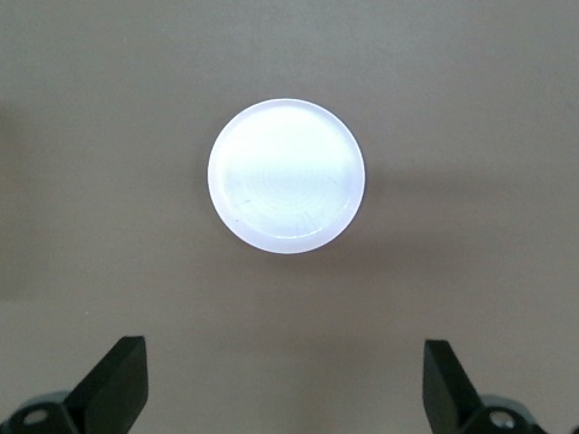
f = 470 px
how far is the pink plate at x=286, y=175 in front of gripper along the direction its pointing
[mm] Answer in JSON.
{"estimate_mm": 412}
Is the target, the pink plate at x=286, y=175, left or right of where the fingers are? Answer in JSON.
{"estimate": "left"}
